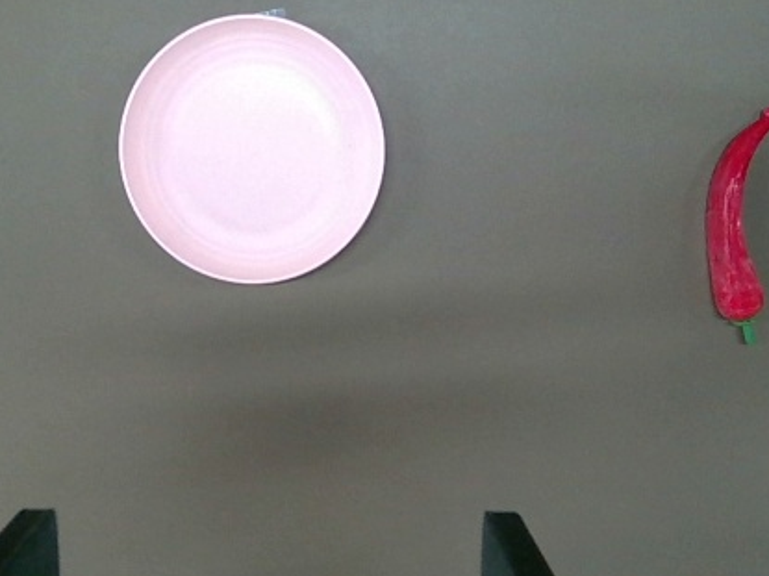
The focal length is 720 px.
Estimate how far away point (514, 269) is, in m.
0.559
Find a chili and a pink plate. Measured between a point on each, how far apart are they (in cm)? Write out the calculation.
Chili: at (738, 226), depth: about 52.8 cm
Pink plate: at (251, 149), depth: about 55.1 cm
Gap in the image plane: about 36.8 cm
Depth gap = 55.1 - 52.8 = 2.3 cm
Total distance = sqrt(gap in the image plane^2 + depth gap^2) = sqrt(36.8^2 + 2.3^2) = 36.9 cm
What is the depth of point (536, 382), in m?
0.570
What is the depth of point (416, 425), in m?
0.579
